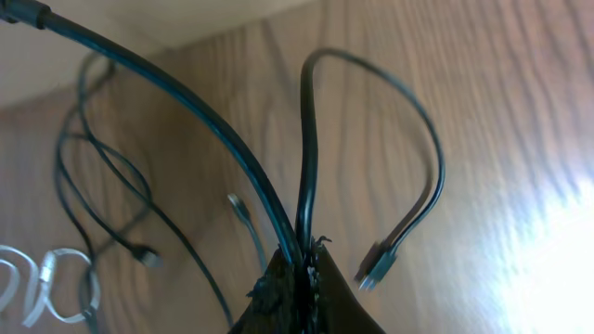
Prompt: Could you tell me the width of the plug located at (380,259)? (Unit: millimetres)
Response: 21mm.

Prompt: depth of the plug located at (380,259)
(Unit: millimetres)
Response: 257mm.

